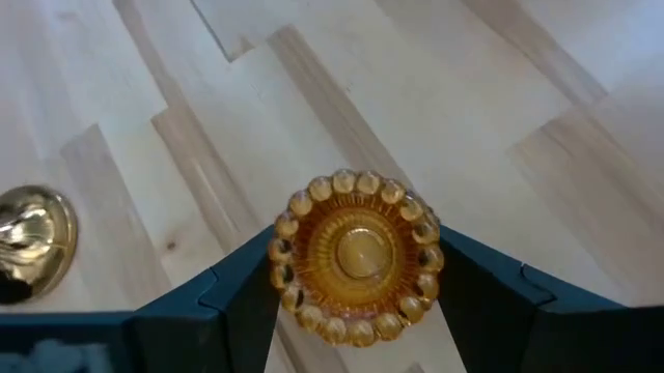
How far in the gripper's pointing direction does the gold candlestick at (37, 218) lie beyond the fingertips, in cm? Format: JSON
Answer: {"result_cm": 7.0}
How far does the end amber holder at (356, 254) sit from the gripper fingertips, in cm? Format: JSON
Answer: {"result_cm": 1.8}
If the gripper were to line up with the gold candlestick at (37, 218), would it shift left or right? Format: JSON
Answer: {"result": "left"}
